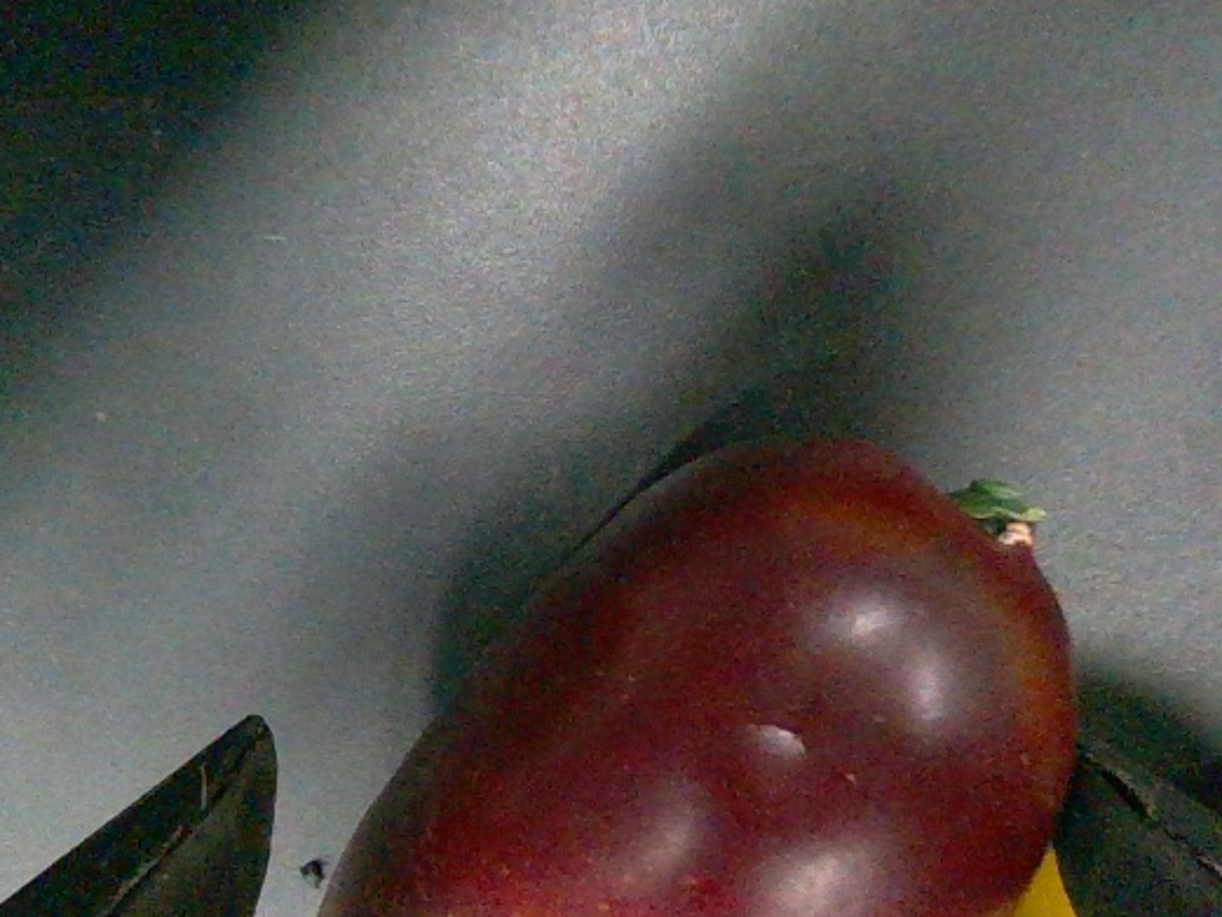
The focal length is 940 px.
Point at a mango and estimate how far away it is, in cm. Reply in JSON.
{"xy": [723, 822], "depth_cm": 8.2}
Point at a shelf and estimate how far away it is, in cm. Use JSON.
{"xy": [421, 327], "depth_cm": 11.8}
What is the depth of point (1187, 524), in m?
0.119
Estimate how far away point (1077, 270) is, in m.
0.108
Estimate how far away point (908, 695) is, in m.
0.081
